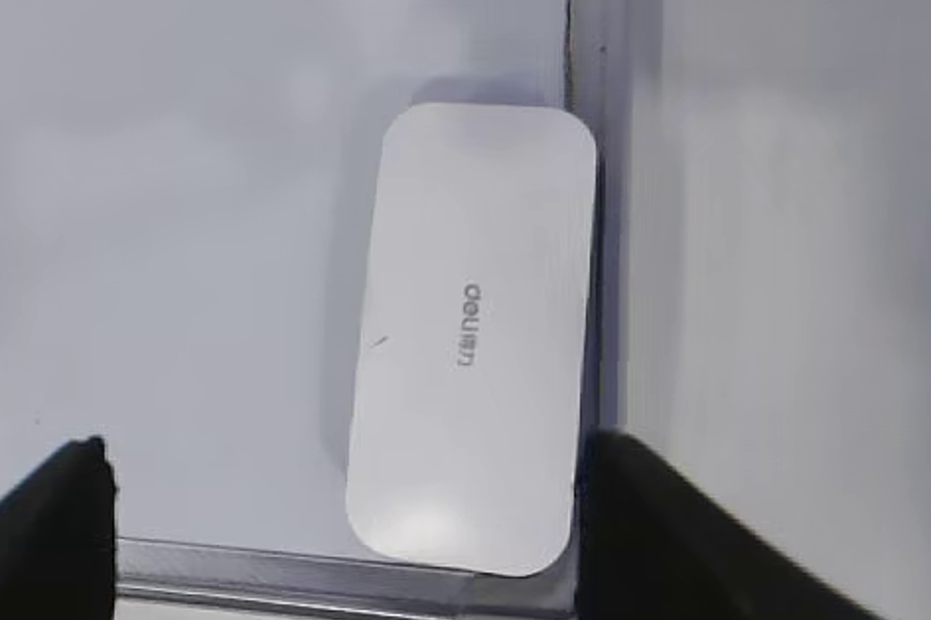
**Question:** Test item: indicate whether the eraser at [474, 360] is located left or right of the gripper.
**Answer:** From what I can see, right.

**Question:** find the forward offset of the eraser at [474, 360] from the fingertips along the approach axis
**Answer:** Close to 5.5 inches.

